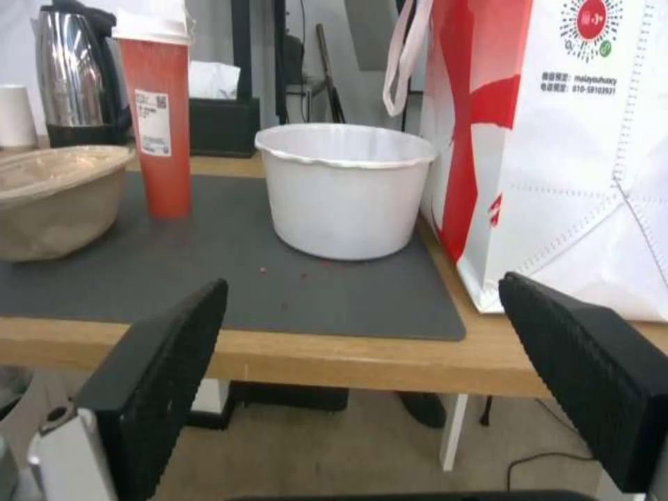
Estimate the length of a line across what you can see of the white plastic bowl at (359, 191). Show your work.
Physical span ~ 18.2 cm
Opposite edges: (268, 191), (422, 191)
Apparent span = 422 - 268 = 154 px
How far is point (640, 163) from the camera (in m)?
0.278
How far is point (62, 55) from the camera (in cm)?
71.4
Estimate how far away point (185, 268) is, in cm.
36.7
